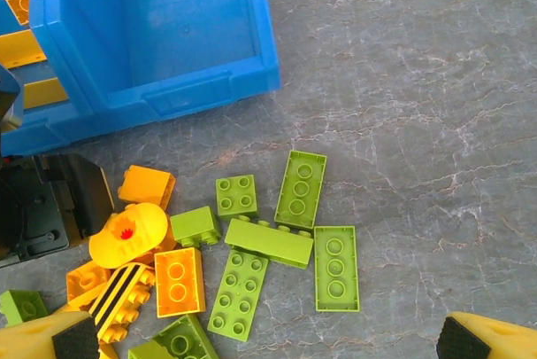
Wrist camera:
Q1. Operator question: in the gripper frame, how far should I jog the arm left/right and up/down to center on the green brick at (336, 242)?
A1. 5.5 cm to the right / 7.8 cm down

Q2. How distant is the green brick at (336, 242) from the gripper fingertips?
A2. 18.7 cm

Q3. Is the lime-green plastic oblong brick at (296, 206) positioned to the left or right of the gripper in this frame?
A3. right

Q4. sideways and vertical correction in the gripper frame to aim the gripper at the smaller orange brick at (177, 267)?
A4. 6.9 cm to the left / 9.2 cm down

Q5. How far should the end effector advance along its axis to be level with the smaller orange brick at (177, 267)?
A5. 14.7 cm

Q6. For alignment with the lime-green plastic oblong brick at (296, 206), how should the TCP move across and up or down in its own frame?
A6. 2.4 cm to the right / 5.8 cm down

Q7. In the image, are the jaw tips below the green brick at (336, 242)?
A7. yes

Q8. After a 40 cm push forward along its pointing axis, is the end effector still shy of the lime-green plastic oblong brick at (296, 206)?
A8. no

